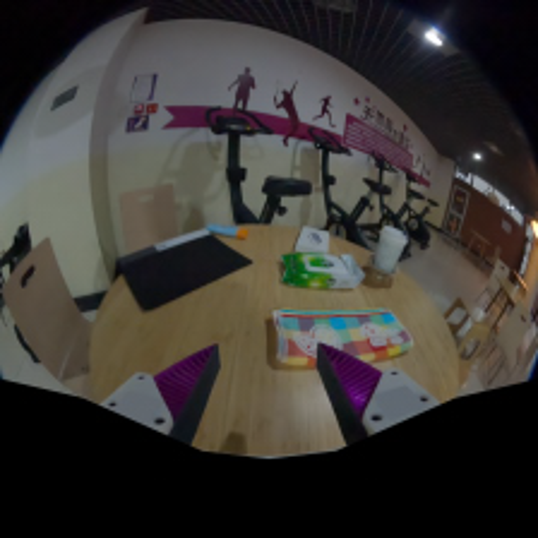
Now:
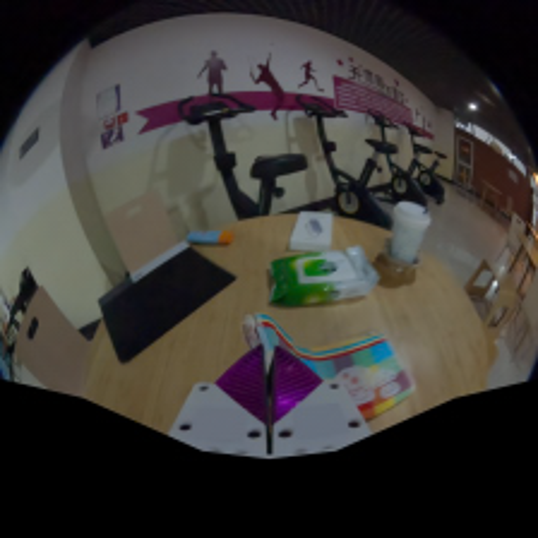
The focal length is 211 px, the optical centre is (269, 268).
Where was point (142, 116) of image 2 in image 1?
[170, 112]
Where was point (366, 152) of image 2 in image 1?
[361, 190]
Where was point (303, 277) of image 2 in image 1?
[309, 266]
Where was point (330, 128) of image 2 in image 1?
[333, 163]
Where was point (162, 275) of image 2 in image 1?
[186, 250]
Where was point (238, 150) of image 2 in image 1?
[249, 166]
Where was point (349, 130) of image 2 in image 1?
[350, 168]
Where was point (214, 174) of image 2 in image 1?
[222, 184]
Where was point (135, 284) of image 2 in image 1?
[159, 253]
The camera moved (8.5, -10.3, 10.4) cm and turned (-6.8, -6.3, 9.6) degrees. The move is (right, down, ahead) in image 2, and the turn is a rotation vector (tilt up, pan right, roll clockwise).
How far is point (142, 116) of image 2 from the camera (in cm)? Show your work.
Match in image 1: (170, 112)
Lens distortion: too large to triangulate
Depth ≈ 109.9 cm
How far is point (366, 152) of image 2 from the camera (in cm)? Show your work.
Match in image 1: (361, 190)
Lens distortion: too large to triangulate
Depth ≈ 253.5 cm
